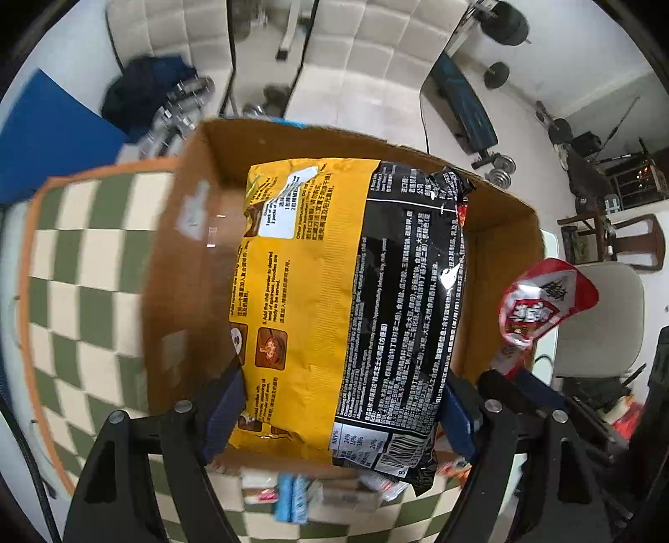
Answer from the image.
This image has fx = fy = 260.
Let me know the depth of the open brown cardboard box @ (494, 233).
28 cm
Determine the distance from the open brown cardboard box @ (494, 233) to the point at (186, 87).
87 cm
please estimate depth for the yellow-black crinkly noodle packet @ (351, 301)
8 cm
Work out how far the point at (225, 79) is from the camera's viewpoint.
55 cm
